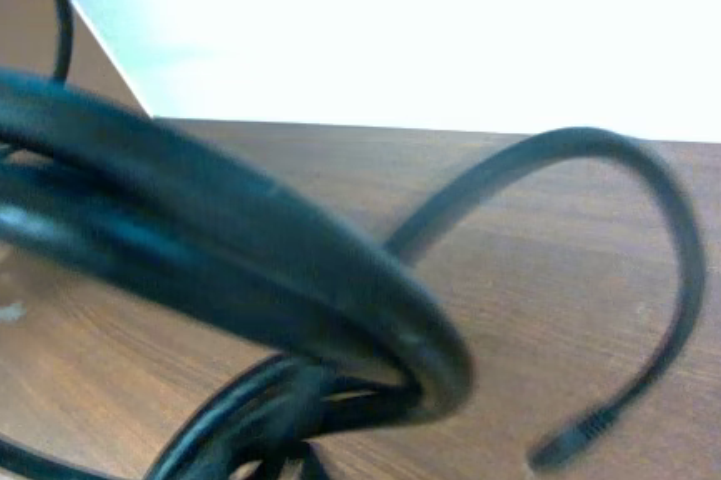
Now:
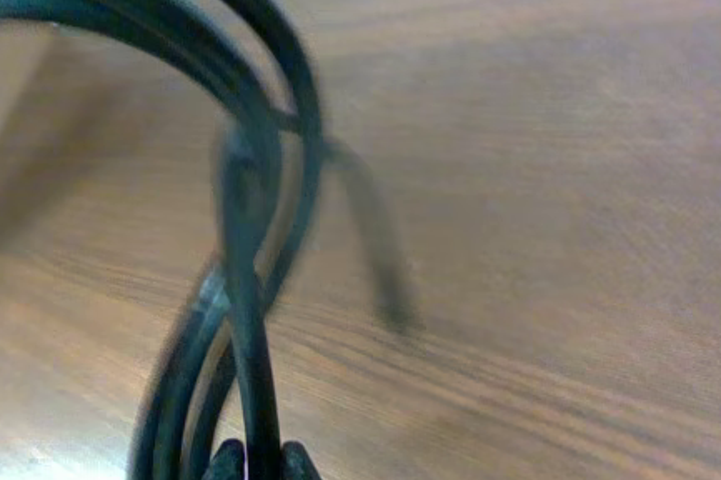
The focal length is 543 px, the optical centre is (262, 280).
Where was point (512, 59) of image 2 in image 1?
[562, 262]
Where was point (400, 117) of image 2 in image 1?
[455, 285]
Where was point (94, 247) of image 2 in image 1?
[143, 323]
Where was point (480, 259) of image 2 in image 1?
[511, 430]
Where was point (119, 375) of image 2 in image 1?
[142, 451]
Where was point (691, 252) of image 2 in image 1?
[704, 474]
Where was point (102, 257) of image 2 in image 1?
[149, 334]
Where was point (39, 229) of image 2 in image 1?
[92, 291]
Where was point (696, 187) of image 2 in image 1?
[713, 417]
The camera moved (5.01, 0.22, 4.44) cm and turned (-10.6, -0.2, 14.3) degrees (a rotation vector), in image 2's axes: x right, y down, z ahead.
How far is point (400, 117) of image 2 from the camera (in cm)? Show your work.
In image 1: (455, 285)
Lens distortion: small
Corrected for the turn = (455, 285) rotated by (10.6, 0.2, -14.3) degrees = (444, 135)
Shift in x = 444 - 400 = 44 px
Pixels from centre = 444 - 262 = 182 px
Depth = (focal length * move right - pixels from centre * move ahead) / shift = (543 * 5.01 - 182 * 4.44) / 44 = (2720.43 - 808.08) / 44 = 1912.35 / 44 = 43.5 cm
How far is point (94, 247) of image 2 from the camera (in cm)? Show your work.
In image 1: (143, 323)
Lens distortion: small
Corrected for the turn = (143, 323) rotated by (10.6, 0.2, -14.3) degrees = (147, 251)
Shift in x = 147 - 94 = 53 px
Pixels from centre = 147 - 262 = -115 px
Depth = (focal length * move right - pixels from centre * move ahead) / shift = (543 * 5.01 - (-115) * 4.44) / 53 = (2720.43 - (-510.6)) / 53 = 3231.03 / 53 = 61.0 cm
